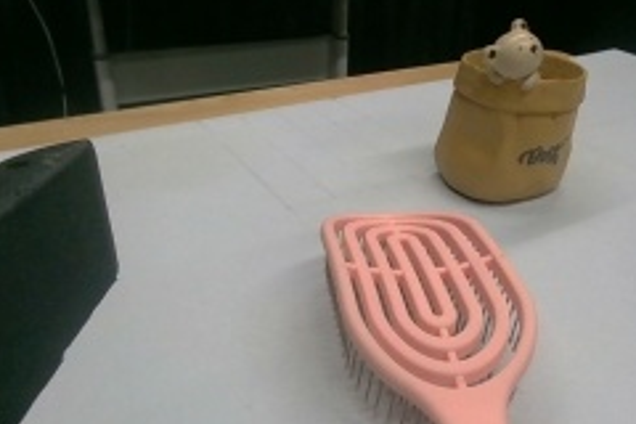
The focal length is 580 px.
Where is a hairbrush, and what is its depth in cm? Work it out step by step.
Position in the image: (438, 321)
Edges: (356, 373), (530, 356)
Span in the image = √((530 − 356)² + (373 − 356)²) = 175 px
Real span ≈ 6.7 cm
Distance = focal length × real span / span in the image = 580 × 6.7 / 175 = 22.2 cm
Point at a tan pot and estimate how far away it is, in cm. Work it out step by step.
Position in the image: (510, 128)
Edges: (488, 201), (535, 35)
Span in the image = √((535 − 488)² + (201 − 35)²) = 173 px
Real span ≈ 9.8 cm
Distance = focal length × real span / span in the image = 580 × 9.8 / 173 = 32.9 cm
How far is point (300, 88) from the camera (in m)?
0.57
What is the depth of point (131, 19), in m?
1.70
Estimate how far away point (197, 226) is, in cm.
30.9
